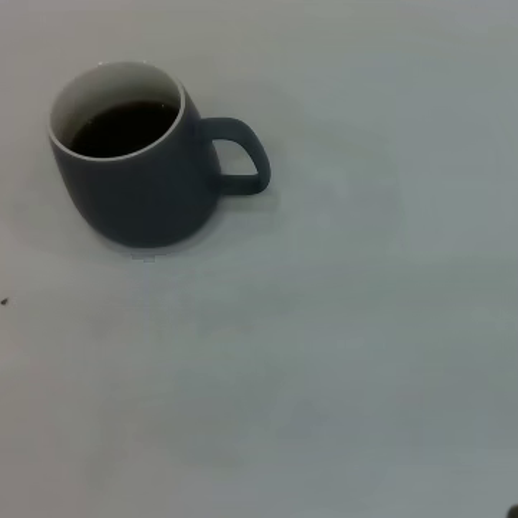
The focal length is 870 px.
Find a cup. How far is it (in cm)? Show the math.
Position in the image: (131, 191)
Edges: (99, 65), (201, 227)
Size in pixels = sqrt((201 - 99)^2 + (227 - 65)^2) = 191 px
True size: about 11.9 cm
Depth = focal length * true size / size in pixels = 870 * 11.9 / 191 = 54.2 cm
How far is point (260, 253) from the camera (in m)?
0.571
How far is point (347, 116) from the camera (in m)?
0.627
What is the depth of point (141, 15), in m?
0.676
